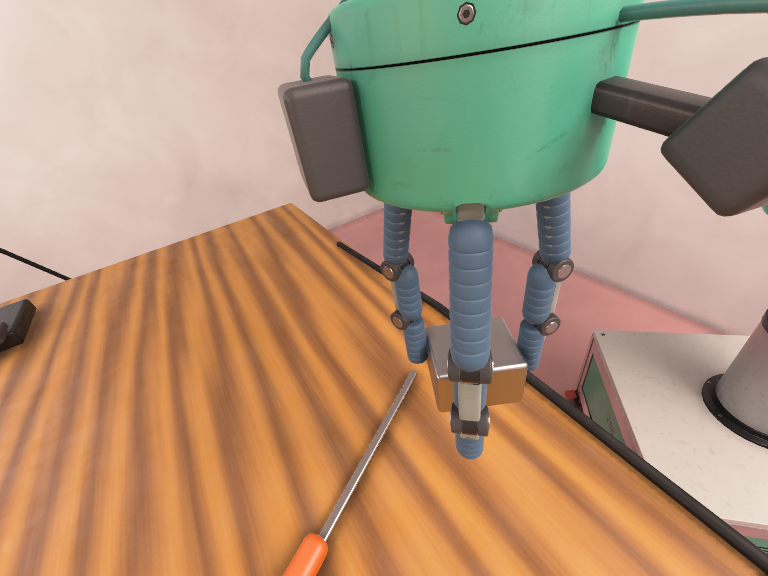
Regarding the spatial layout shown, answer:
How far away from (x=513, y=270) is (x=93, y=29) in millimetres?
2218

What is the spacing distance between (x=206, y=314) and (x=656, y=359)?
3.523 ft

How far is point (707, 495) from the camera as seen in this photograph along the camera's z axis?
642 mm

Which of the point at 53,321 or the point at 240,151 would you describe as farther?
the point at 240,151

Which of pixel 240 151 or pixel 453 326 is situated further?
pixel 240 151

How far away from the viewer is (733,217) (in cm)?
115.2

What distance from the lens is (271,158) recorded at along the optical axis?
2094 mm

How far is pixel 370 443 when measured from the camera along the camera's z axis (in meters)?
0.362

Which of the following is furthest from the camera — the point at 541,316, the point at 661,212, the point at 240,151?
the point at 240,151

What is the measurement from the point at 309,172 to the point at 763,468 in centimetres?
101.8

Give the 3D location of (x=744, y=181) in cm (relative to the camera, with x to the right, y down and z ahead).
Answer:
(7.6, -2.3, 7.2)

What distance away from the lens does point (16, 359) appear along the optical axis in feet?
1.878

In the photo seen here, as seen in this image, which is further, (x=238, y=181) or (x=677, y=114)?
(x=238, y=181)

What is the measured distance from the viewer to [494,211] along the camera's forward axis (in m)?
0.112

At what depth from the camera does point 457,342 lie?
135mm

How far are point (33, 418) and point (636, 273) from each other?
75.04 inches

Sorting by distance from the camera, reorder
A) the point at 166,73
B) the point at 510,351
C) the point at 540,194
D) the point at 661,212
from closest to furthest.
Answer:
the point at 540,194
the point at 510,351
the point at 661,212
the point at 166,73

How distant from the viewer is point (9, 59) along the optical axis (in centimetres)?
138.5

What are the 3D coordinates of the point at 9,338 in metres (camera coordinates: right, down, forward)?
(-0.646, 0.087, 0.590)

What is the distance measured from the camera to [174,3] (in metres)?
1.572

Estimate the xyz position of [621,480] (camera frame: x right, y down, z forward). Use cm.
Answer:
(21.5, 17.4, 30.9)

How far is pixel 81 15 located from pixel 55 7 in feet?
0.261

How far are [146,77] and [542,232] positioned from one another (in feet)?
6.978
